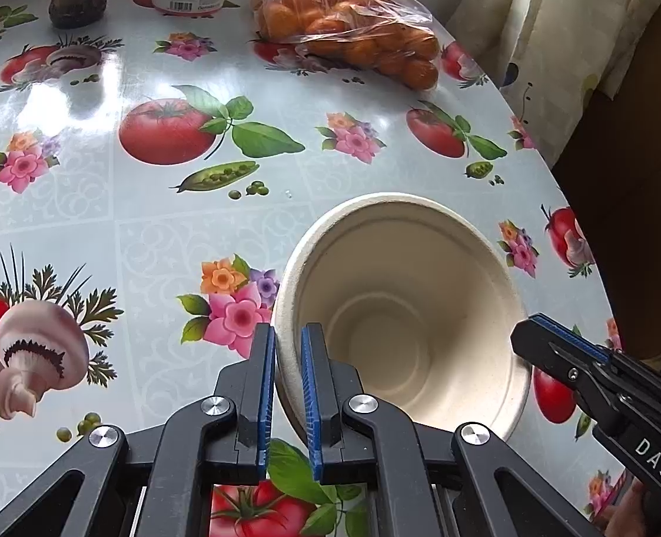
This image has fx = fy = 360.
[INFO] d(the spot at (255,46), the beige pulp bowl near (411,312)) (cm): 28.8
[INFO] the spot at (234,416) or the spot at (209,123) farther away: spot at (209,123)
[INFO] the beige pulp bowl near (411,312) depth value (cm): 19.7
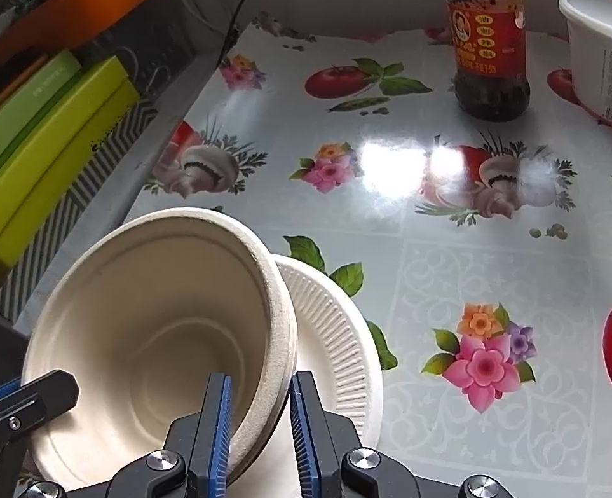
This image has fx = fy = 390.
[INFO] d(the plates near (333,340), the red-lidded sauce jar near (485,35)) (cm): 23.1
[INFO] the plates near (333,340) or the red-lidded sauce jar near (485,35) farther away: red-lidded sauce jar
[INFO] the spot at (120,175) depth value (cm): 41.1
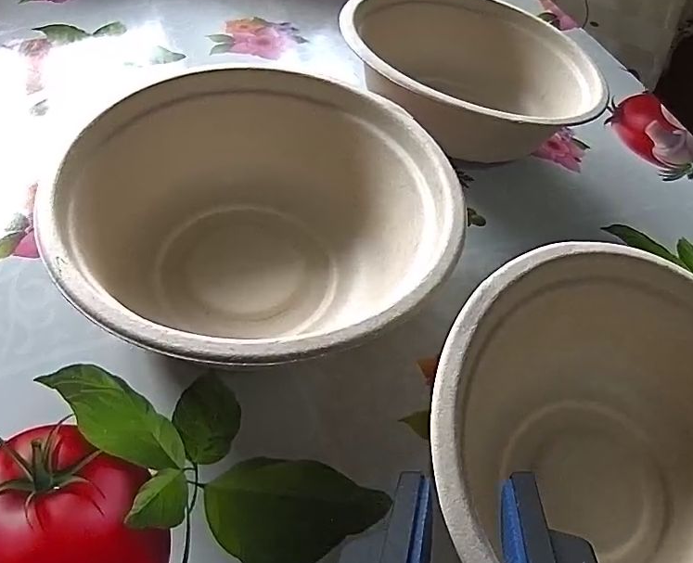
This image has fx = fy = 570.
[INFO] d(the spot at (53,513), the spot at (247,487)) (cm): 5.9
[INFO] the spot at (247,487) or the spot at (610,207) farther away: spot at (610,207)
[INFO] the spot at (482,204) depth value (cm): 25.2
